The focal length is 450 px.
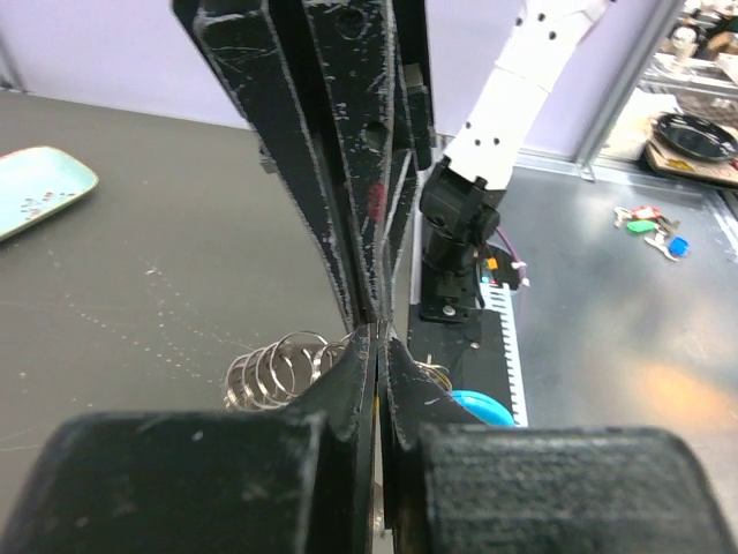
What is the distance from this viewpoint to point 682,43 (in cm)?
106.3

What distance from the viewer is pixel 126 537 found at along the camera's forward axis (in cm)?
2.9

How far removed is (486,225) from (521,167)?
33.8 cm

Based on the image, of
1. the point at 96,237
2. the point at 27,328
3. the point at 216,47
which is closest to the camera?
the point at 216,47

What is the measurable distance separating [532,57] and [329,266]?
14.14 inches

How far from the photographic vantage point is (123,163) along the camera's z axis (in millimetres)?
653

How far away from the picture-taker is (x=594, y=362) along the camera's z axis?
524 mm

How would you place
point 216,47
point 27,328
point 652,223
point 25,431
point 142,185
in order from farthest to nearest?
point 652,223 → point 142,185 → point 27,328 → point 25,431 → point 216,47

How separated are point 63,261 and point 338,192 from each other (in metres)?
0.52

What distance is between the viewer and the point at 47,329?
0.47 meters

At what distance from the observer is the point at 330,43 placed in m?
0.12

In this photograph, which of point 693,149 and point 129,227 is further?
point 693,149

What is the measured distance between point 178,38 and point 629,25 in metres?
0.68

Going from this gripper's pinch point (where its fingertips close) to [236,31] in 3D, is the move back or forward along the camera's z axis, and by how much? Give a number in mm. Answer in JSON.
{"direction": "back", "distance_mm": 30}

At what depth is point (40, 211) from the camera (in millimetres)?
550

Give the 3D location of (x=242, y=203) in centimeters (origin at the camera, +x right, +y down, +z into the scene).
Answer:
(-18.5, -10.3, 62.8)

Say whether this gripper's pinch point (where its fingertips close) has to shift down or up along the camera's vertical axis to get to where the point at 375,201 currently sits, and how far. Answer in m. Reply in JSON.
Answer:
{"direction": "up", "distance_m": 0.044}

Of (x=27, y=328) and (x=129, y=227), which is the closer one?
(x=27, y=328)

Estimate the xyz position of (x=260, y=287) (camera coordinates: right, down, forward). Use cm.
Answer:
(-13.7, 1.2, 53.8)

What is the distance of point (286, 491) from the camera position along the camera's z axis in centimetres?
3.1

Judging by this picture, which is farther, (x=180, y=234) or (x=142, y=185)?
(x=142, y=185)

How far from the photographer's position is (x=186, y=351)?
47.1 cm

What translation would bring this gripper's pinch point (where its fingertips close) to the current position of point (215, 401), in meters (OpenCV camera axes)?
(-0.158, 0.102, 0.291)

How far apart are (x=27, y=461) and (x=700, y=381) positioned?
700 millimetres

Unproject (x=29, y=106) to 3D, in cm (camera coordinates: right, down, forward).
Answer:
(-55.4, -27.4, 71.5)

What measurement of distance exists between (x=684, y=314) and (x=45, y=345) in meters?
0.76

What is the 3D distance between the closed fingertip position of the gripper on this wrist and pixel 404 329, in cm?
37.8
